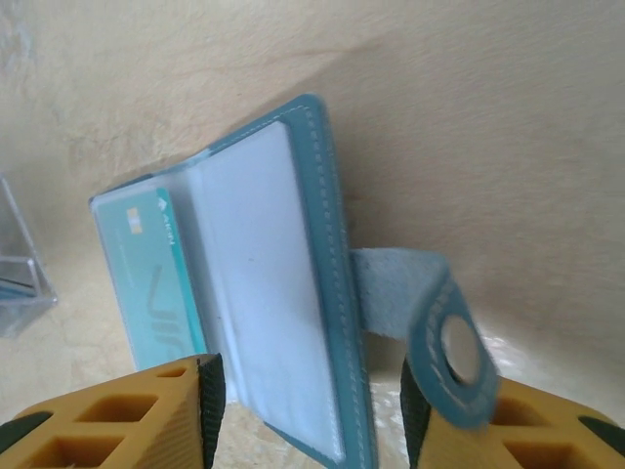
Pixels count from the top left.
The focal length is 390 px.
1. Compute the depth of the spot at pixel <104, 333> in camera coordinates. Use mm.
228 millimeters
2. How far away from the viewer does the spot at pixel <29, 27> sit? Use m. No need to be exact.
0.20 meters
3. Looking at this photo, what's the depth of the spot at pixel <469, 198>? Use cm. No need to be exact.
10 centimeters
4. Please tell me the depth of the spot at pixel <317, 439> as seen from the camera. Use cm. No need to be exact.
11 centimeters
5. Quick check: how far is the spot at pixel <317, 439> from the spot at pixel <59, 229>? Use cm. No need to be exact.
20 centimeters
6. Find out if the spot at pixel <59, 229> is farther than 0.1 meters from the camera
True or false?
true
